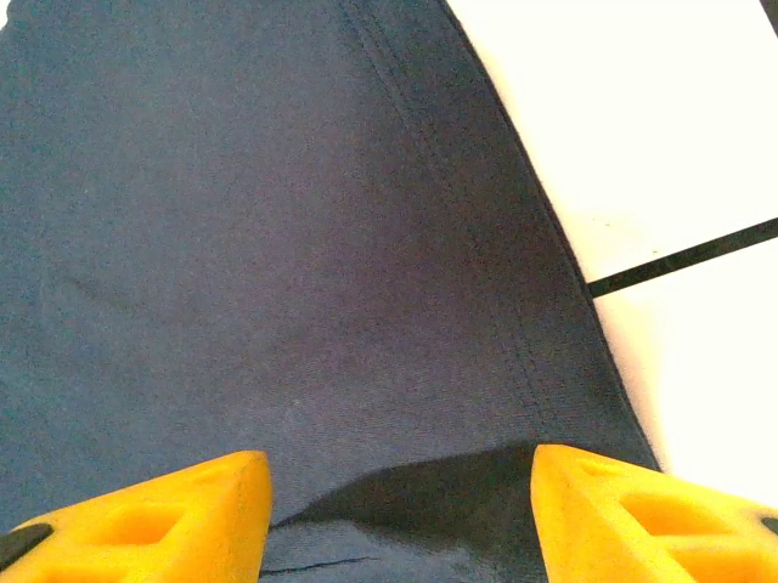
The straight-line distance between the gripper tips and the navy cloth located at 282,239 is 95 mm.
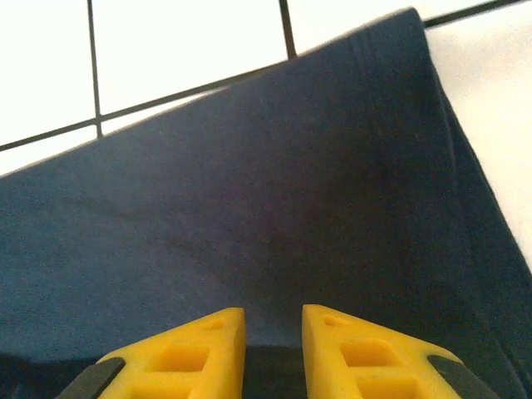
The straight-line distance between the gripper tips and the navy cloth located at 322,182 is 57 mm.
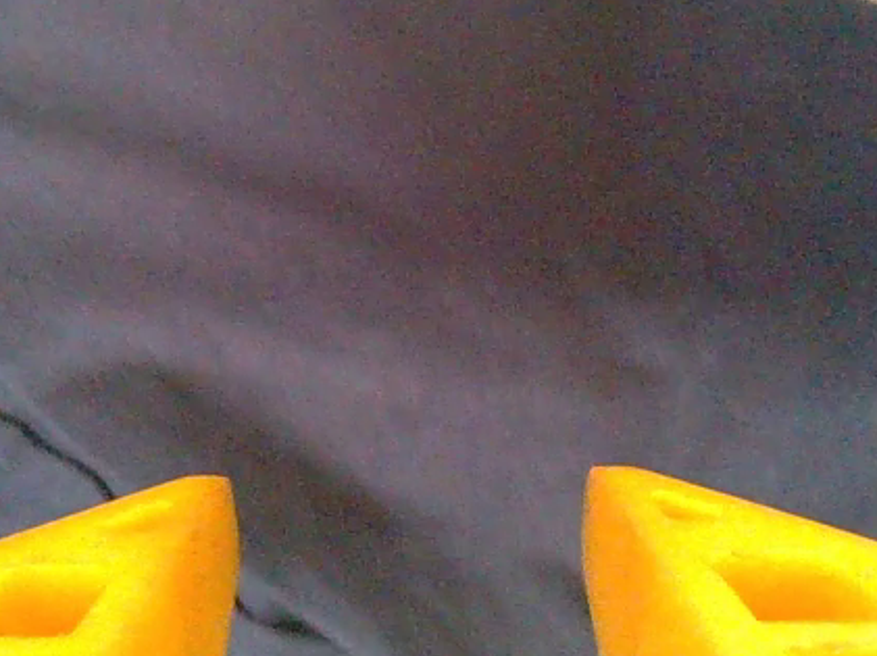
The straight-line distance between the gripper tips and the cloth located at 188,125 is 91 mm.
